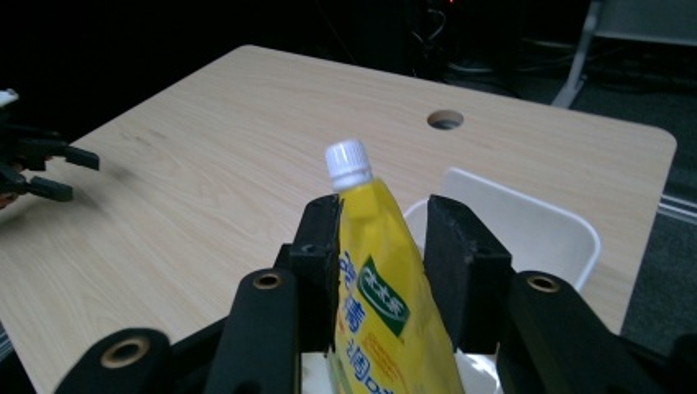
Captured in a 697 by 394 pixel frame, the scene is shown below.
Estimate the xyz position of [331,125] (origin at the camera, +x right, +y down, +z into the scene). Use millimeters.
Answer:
(-25, -105, 530)

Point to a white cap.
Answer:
(349, 163)

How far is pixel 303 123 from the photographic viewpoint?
0.547 metres

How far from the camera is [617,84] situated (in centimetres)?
161.8

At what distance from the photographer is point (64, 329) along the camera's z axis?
1.187ft

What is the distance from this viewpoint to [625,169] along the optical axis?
0.381 m

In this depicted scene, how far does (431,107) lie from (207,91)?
42.8 centimetres

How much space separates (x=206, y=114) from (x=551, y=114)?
53.8 centimetres

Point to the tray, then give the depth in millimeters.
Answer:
(535, 217), 262 millimeters

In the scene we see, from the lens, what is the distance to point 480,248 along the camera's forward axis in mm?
74

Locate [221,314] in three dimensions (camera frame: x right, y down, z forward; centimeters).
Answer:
(-12.2, 11.4, 34.3)

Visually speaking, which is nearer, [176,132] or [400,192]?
[400,192]

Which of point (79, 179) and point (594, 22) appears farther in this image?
point (594, 22)

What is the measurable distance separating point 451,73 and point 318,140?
1543mm

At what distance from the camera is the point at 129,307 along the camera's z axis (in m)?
0.367

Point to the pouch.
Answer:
[373,288]

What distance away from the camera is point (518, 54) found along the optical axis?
60.80 inches

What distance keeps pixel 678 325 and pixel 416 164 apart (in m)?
0.912

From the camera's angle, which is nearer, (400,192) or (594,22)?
(400,192)

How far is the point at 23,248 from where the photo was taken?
1.507 feet
